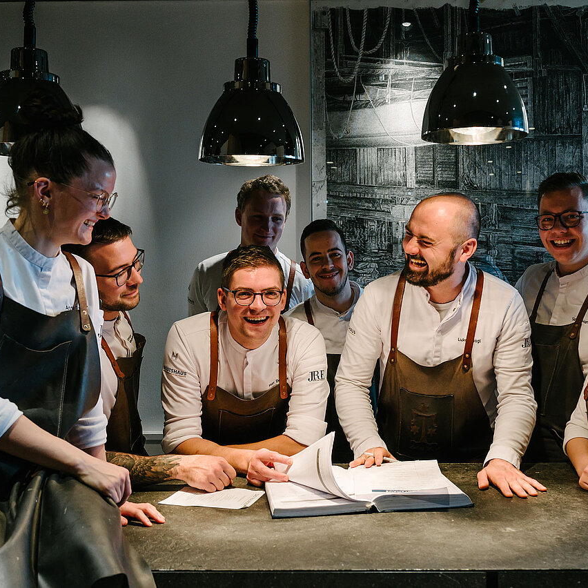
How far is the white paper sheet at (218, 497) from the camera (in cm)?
195.1
